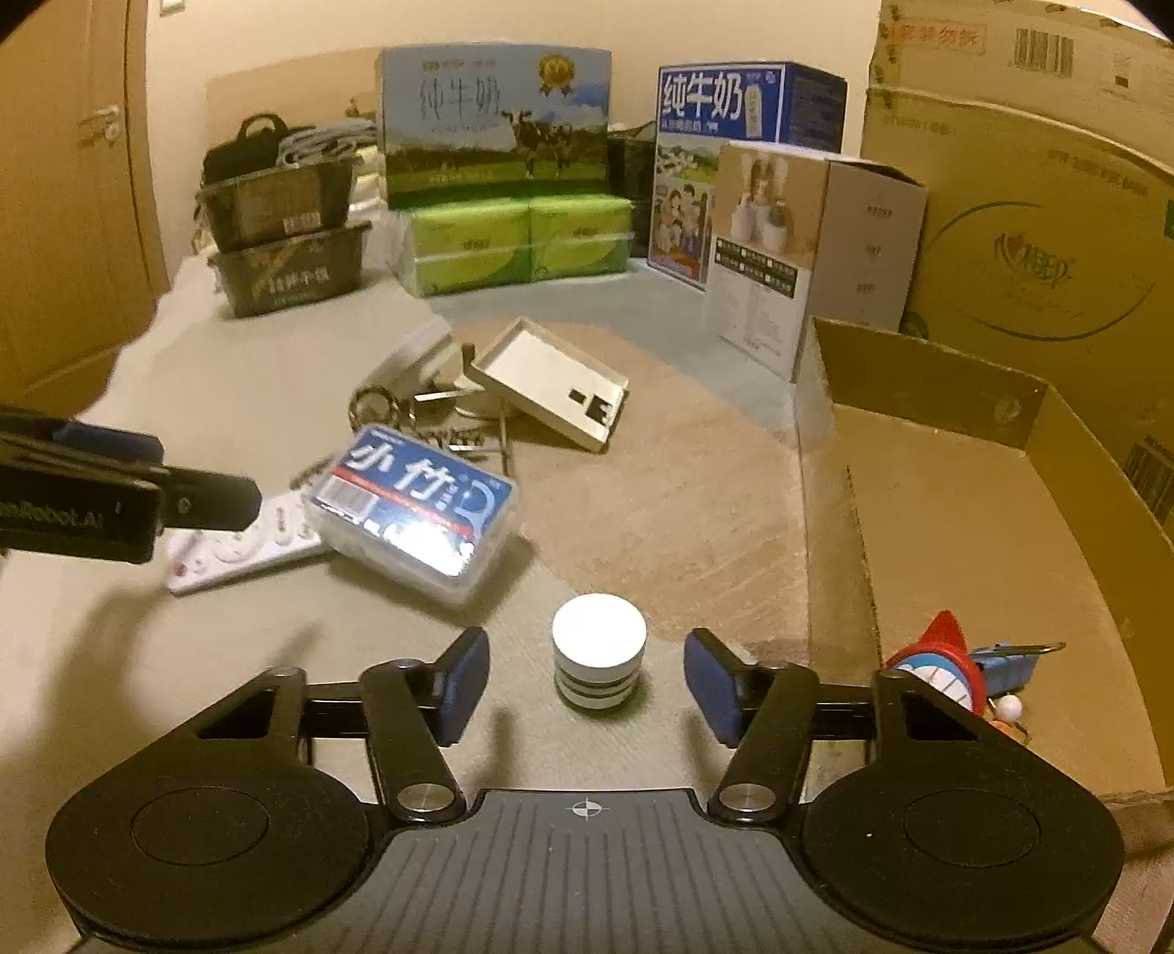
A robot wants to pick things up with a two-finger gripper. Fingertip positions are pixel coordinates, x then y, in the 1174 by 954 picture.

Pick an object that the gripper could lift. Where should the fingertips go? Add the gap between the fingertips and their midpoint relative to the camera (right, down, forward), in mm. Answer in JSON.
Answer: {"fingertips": [[525, 662], [668, 673]], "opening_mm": 51, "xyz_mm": [4, 56, 188]}

